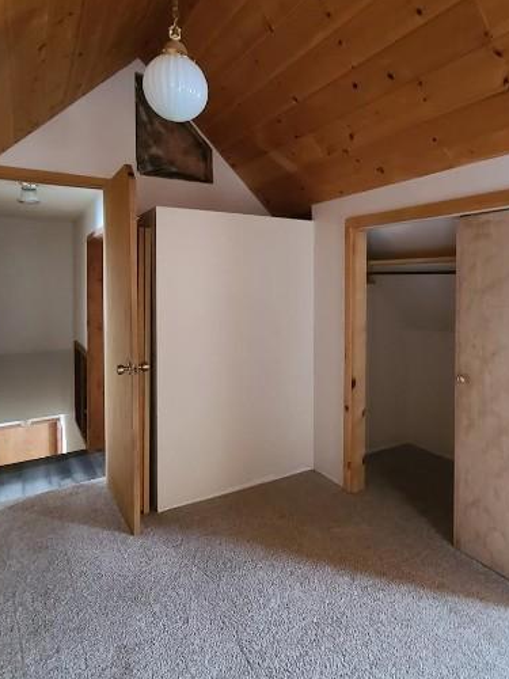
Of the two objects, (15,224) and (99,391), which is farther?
(15,224)

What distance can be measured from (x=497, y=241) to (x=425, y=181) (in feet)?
1.80

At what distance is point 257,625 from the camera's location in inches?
79.8

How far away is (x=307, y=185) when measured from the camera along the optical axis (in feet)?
10.2

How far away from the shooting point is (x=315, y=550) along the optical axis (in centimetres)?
252

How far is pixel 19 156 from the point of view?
2960mm

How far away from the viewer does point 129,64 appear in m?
3.17

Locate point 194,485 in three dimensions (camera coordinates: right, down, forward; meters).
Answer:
(-0.37, 0.93, 3.14)

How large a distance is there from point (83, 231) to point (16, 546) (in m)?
4.09

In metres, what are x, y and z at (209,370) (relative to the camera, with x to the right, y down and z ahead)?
(-0.28, 0.18, 3.09)

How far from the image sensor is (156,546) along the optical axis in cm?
264

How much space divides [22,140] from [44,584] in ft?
8.29

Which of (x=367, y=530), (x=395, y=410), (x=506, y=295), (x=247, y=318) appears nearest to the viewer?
(x=506, y=295)

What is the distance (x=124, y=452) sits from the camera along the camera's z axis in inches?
114

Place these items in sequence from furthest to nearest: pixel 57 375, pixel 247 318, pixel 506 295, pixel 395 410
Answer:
1. pixel 57 375
2. pixel 395 410
3. pixel 247 318
4. pixel 506 295

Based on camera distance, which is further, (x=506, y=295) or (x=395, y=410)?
(x=395, y=410)

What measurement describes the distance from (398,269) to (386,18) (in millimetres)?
1975

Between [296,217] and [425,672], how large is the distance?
116 inches

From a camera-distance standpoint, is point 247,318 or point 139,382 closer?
point 139,382

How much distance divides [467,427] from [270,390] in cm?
142

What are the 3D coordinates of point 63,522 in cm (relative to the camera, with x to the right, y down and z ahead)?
(-111, 105, 296)

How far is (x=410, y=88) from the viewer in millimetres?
1839

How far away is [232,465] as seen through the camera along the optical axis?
3253 mm
